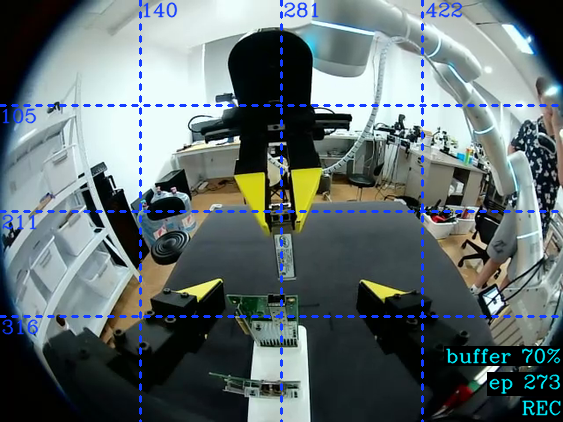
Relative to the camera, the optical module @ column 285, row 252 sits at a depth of 0.4 feet.
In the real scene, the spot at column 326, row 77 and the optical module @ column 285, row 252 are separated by 9.6 feet, point to point.
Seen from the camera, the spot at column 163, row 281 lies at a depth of 4.0 feet.
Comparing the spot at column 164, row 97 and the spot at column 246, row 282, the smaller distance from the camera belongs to the spot at column 246, row 282.
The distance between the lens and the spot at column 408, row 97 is 6.7 feet.
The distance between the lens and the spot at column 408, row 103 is 6.9 feet.
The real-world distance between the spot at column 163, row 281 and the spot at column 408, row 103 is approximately 12.7 feet.
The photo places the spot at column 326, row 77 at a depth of 7.0 feet.
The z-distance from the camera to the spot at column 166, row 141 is 6.9 feet.
